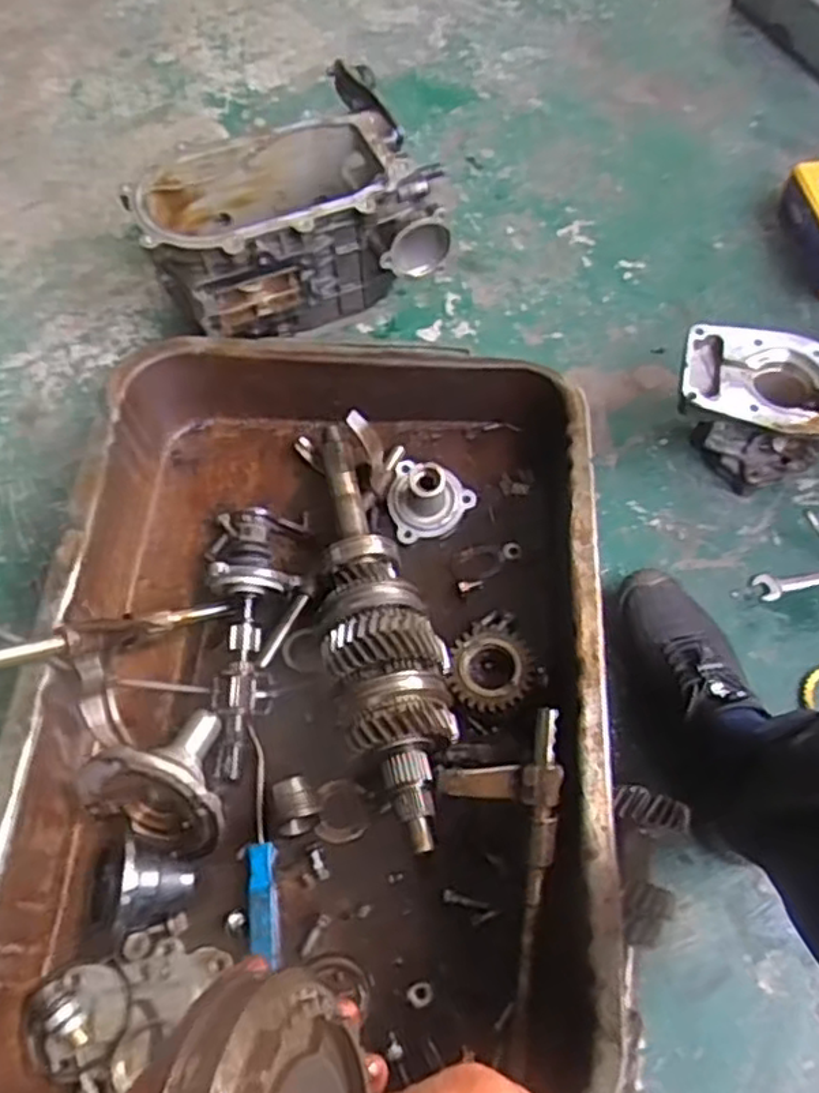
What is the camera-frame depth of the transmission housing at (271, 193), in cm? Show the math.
Edge pixels: (182, 316), (438, 166)
True span across the line of sight ~ 31.6 cm
Span in the image = sqrt((438 - 182)**2 + (316 - 166)**2) = 297 px
Focal length ~ 830 px
Distance from the camera = focal length * true span / span in the image = 830 * 31.6 / 297 = 88.3 cm
